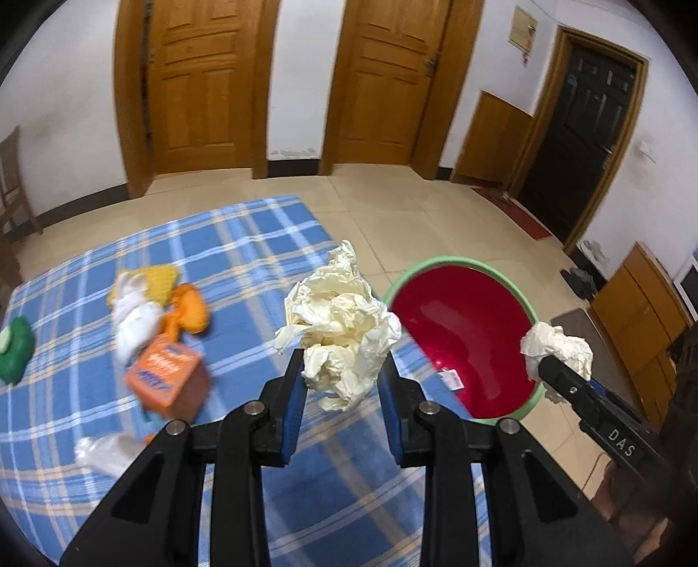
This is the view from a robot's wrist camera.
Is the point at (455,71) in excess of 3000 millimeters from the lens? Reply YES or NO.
NO
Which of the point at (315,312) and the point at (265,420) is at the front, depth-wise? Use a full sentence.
The point at (315,312) and the point at (265,420) differ in depth, and the closer of them is the point at (265,420).
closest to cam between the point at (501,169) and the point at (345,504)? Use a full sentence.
In the depth comparison of the point at (501,169) and the point at (345,504), the closer one is the point at (345,504).
